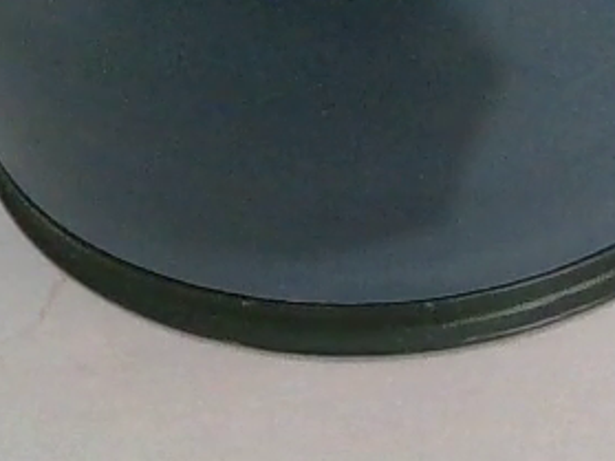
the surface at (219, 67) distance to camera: 13.2 centimetres.
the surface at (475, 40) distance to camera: 12.7 centimetres.
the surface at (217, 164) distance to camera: 14.9 centimetres.
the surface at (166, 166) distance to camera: 15.4 centimetres.
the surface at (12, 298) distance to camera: 20.3 centimetres.
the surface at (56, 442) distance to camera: 17.9 centimetres.
